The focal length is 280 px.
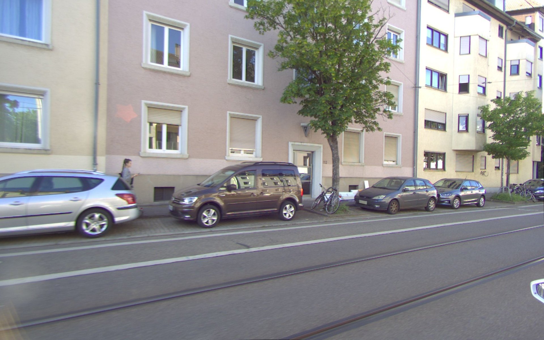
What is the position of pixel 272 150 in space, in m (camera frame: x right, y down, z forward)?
(-0.08, -0.96, 13.00)

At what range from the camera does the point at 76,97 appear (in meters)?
9.25

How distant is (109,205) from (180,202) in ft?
5.67

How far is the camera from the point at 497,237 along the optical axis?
22.1ft

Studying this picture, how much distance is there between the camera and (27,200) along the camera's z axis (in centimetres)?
573

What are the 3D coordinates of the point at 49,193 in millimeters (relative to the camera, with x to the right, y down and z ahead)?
(-4804, 432, 5959)

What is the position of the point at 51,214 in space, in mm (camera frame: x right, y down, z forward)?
(-4760, 877, 5955)

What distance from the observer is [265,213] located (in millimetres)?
9903

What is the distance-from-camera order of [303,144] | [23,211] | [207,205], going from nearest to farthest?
[23,211] < [207,205] < [303,144]

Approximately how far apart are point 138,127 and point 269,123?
18.1 feet

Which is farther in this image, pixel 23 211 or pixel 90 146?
pixel 90 146

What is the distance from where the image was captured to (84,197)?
6.27 m

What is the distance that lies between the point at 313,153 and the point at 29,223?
37.1 ft

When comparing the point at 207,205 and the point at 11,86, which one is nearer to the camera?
the point at 207,205

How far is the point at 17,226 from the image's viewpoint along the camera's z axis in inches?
223

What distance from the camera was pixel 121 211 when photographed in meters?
6.70

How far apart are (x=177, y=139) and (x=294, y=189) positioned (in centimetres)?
519

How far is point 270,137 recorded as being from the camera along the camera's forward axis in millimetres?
12978

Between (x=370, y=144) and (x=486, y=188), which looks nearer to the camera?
(x=370, y=144)

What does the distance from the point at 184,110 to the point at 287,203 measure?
5.46 m

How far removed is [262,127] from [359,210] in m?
5.48

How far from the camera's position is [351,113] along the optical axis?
10375mm

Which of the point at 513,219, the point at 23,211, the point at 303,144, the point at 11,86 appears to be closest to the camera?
the point at 23,211
